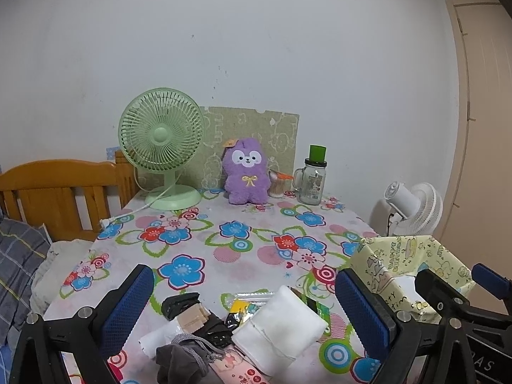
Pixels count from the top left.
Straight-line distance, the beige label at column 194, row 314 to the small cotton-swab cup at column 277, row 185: 54.4 cm.
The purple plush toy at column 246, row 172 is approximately 13.5 cm in width.
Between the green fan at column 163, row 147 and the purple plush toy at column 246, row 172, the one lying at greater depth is the purple plush toy.
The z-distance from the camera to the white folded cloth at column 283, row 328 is 19.8 cm.
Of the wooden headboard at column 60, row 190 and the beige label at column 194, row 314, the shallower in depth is the beige label.
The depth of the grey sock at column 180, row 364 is 16.2 cm.
